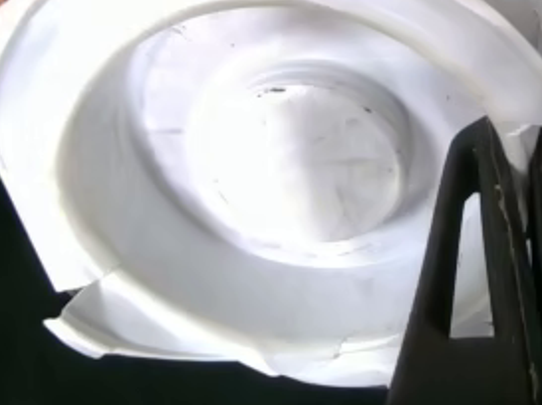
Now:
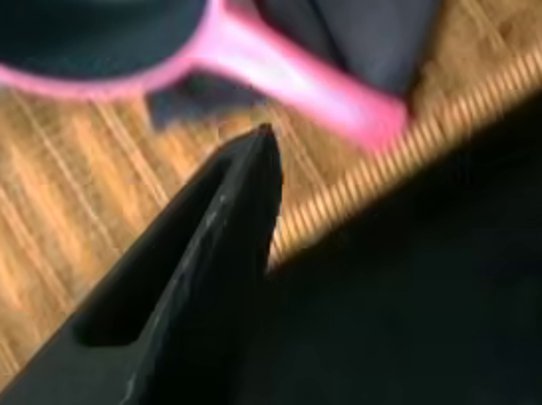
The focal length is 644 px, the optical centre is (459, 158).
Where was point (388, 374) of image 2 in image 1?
hidden
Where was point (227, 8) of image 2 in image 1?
out of view
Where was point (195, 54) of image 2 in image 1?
out of view
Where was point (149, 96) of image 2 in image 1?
out of view
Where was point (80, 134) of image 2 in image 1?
out of view
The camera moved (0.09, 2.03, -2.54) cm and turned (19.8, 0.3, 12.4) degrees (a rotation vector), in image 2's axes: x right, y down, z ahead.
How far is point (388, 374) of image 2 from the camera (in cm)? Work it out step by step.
Same point in image 1: hidden, so can't triangulate
Estimated depth ≈ 25.9 cm
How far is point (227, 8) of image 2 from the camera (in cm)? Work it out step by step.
Same point in image 1: out of view, so can't triangulate
Estimated depth ≈ 19.6 cm
